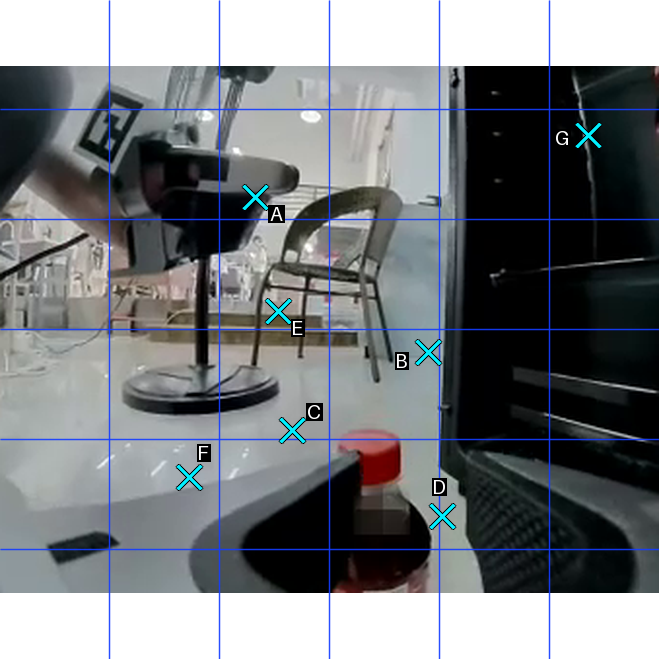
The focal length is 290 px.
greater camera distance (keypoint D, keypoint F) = Keypoint F.
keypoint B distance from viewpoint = 151.3 centimetres.
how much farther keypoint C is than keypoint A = 34.0 centimetres.
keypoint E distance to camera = 248.0 centimetres.
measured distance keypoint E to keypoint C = 195.4 centimetres.
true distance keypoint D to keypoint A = 38.6 centimetres.
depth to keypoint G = 34.5 centimetres.
